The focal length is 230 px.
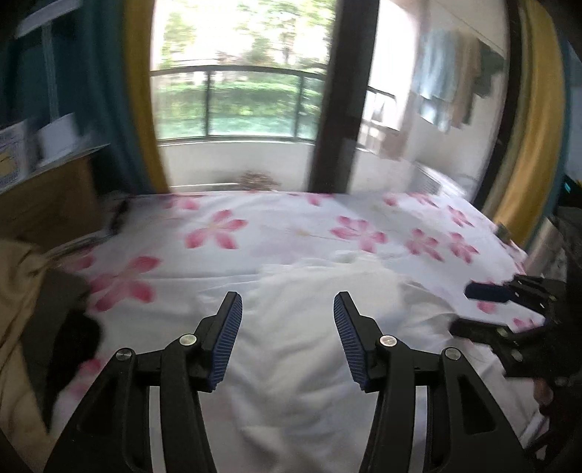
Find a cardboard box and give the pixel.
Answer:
(42, 202)

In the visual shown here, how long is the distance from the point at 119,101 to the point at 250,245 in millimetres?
322

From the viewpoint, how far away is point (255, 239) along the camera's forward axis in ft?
1.117

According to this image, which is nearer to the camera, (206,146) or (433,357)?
(433,357)

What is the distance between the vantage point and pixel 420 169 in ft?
6.512

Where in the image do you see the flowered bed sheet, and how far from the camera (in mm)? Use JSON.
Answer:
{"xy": [291, 224], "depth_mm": 386}

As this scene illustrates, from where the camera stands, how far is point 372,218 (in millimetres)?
441

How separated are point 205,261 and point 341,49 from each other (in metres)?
0.480

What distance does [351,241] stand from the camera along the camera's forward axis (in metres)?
0.370

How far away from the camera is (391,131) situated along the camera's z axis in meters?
1.817

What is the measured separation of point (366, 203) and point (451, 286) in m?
0.266

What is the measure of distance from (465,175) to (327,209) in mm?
2062

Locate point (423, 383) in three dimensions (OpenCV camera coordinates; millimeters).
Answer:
(49, 55, 62)

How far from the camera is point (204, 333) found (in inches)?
3.21

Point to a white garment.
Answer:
(309, 350)

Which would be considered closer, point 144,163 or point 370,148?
point 144,163

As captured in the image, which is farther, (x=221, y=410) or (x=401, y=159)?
(x=401, y=159)

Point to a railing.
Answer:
(235, 102)

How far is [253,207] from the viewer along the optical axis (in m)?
0.413

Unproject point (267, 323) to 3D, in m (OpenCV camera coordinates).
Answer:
(-0.023, 0.086, 0.214)

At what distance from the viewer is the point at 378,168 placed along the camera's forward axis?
2053 mm
